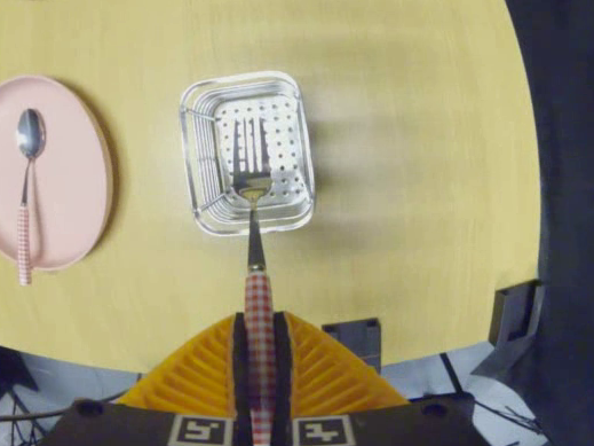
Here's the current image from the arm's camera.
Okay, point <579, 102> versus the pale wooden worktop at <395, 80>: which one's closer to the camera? The pale wooden worktop at <395, 80>.
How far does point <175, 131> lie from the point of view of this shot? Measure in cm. About 31 cm.
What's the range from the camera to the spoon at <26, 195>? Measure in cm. About 30 cm.
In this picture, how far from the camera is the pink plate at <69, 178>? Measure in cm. About 31 cm.
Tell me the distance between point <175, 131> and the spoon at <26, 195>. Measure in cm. About 18 cm.
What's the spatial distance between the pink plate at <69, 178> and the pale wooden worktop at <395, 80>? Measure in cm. About 33 cm.
